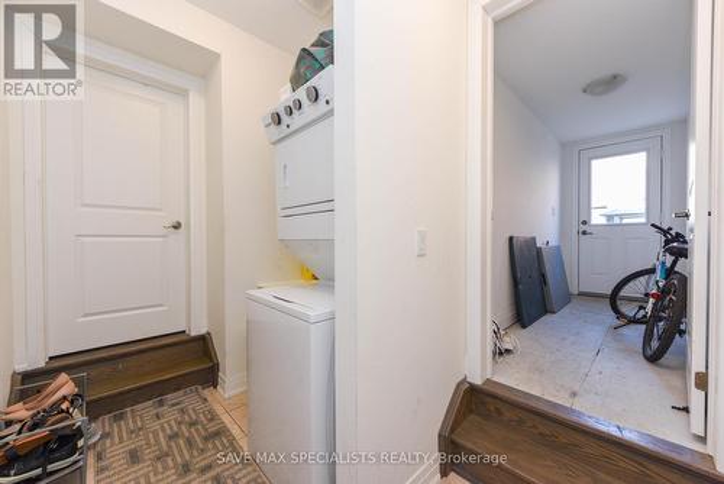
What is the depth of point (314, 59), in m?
1.234
